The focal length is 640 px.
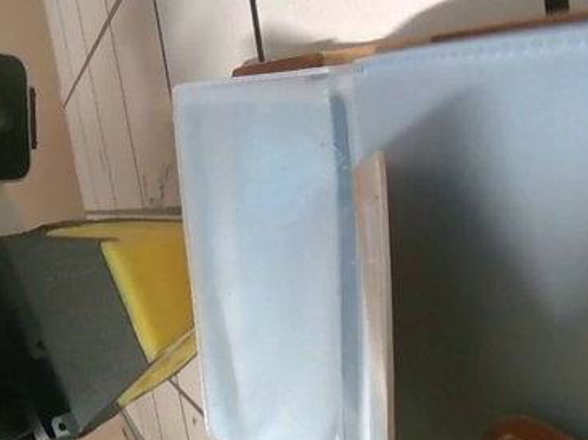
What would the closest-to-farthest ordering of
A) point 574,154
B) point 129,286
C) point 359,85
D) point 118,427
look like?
1. point 574,154
2. point 359,85
3. point 129,286
4. point 118,427

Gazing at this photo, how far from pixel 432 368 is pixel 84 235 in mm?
128

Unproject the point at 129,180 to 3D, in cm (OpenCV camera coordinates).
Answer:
(-9.3, -2.2, 38.0)

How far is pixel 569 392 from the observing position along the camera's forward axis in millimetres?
72

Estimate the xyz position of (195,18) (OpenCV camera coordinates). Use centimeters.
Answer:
(-3.1, -6.4, 21.3)

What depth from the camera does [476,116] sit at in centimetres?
8.3

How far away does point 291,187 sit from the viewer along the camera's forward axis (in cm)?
12.7

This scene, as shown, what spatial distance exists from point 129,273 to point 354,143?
92mm

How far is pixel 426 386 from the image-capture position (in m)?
0.097

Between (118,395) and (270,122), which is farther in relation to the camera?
(118,395)

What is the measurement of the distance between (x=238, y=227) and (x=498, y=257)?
0.074m

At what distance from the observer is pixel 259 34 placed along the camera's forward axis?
0.547 feet

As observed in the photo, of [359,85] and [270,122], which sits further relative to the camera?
[270,122]

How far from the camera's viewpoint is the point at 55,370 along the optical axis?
0.649 ft

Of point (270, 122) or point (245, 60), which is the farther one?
point (245, 60)

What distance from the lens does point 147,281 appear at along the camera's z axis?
0.180 meters

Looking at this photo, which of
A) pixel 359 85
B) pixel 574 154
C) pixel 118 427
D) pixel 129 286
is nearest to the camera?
pixel 574 154

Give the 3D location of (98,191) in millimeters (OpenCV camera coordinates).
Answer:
(-150, -21, 517)

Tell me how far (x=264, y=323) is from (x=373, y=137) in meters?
0.056

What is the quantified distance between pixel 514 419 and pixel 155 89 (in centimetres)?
23.9

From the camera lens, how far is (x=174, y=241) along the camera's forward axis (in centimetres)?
18.8

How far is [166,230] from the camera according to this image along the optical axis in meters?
0.196

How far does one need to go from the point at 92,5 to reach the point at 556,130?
365 mm
